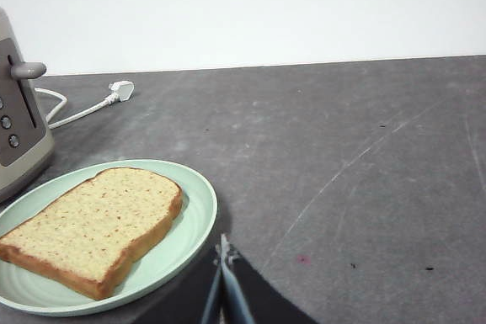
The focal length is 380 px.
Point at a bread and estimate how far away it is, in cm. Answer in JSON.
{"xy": [84, 241], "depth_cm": 30.9}
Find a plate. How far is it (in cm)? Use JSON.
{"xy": [28, 292], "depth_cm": 29.0}
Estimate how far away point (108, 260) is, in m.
0.290
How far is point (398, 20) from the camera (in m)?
0.648
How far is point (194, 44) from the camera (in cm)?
73.0
